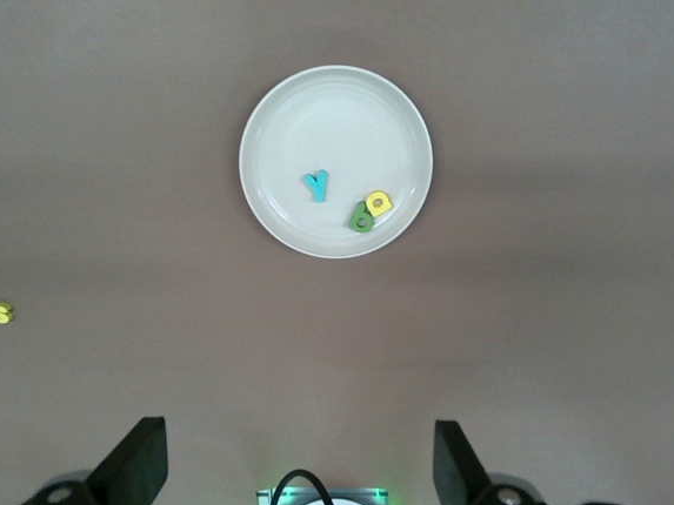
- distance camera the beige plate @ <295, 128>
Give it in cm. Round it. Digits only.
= 47
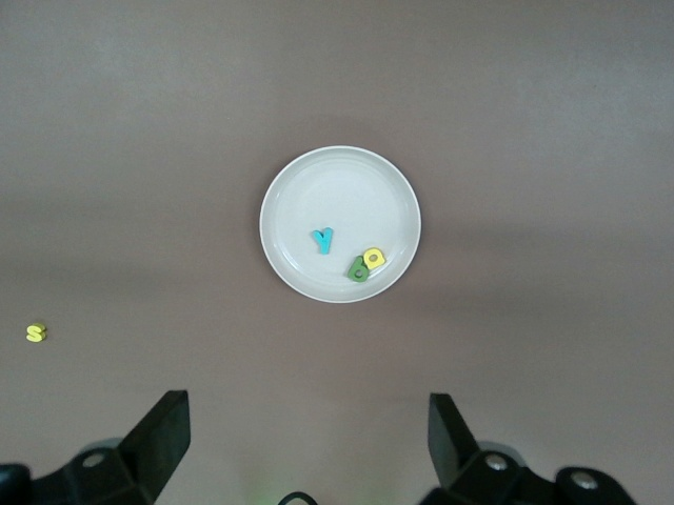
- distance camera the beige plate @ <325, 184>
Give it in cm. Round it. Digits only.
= 51
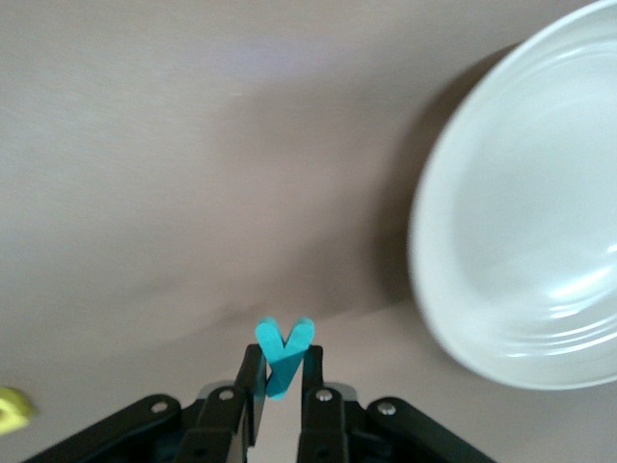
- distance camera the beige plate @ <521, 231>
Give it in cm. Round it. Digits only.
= 20
